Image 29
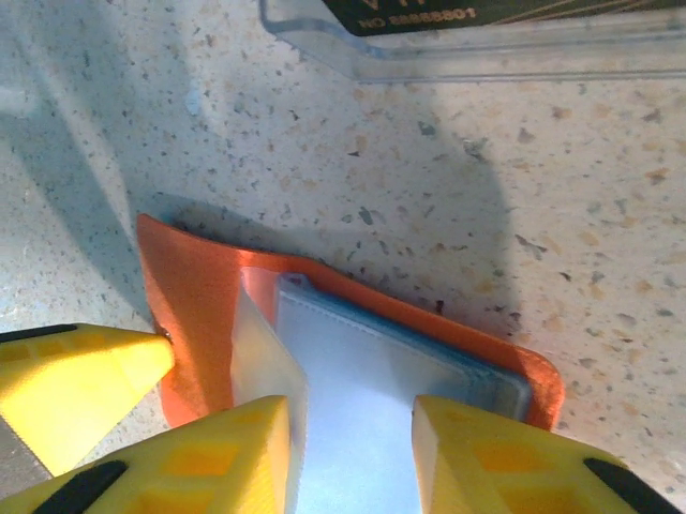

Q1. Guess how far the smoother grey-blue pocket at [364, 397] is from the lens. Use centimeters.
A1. 10.8

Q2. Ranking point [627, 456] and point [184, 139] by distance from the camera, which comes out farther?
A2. point [184, 139]

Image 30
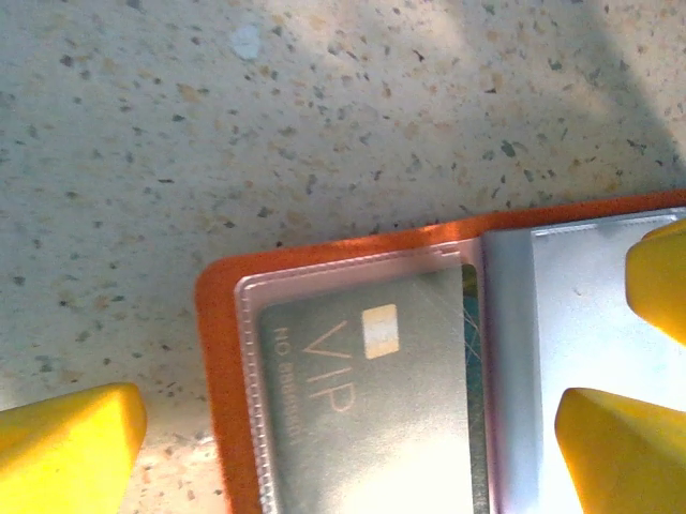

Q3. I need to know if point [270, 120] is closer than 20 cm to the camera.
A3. Yes.

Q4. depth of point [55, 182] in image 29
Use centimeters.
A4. 20.1

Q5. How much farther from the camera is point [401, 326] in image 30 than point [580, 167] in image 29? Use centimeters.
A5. 2.5

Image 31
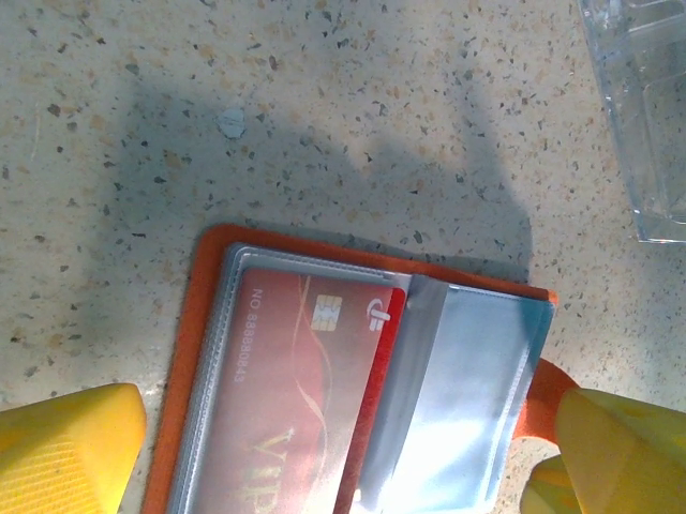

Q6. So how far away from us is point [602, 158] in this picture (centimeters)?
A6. 18.4

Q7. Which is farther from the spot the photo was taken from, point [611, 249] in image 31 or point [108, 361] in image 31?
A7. point [611, 249] in image 31

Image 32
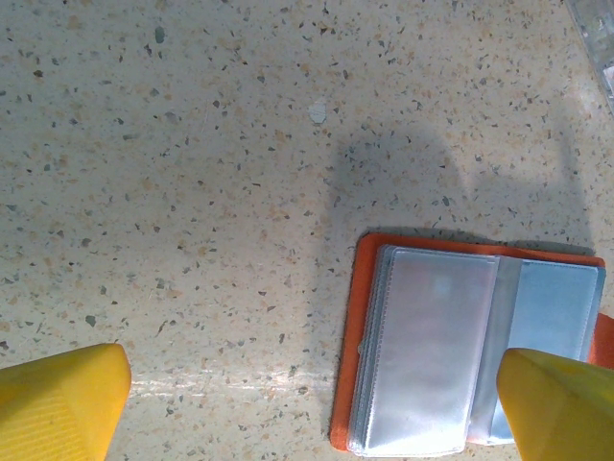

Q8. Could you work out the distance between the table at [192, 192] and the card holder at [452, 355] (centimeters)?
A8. 13.5

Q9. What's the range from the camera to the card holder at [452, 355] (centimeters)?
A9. 17.0

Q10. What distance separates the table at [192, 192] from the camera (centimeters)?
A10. 14.1

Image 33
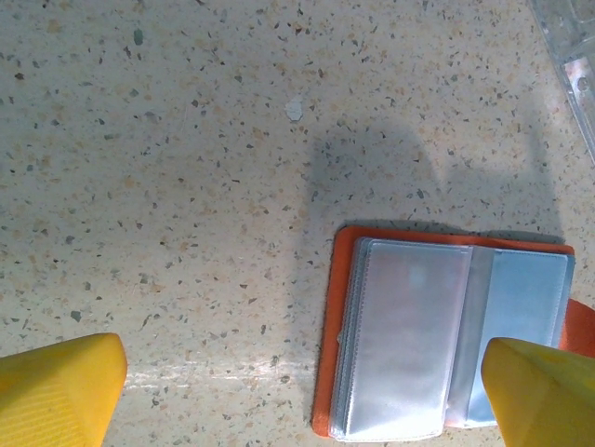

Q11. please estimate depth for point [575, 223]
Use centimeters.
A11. 21.0

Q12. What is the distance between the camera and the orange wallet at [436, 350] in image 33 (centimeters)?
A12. 17.3

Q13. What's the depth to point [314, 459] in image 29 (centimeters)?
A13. 12.5

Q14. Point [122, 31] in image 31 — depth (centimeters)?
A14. 9.6

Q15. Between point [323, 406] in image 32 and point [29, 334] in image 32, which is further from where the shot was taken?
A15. point [323, 406] in image 32

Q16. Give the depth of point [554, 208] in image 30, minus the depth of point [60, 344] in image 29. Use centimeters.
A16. -3.4

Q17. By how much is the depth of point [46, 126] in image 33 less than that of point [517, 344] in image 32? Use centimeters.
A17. 5.7

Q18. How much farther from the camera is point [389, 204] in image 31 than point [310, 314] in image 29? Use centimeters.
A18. 2.8

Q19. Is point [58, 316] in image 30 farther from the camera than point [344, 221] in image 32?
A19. No.

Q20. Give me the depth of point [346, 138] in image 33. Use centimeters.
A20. 16.0

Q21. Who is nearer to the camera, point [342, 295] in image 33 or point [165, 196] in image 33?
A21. point [165, 196] in image 33

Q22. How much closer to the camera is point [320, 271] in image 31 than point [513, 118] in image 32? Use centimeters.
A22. 5.8

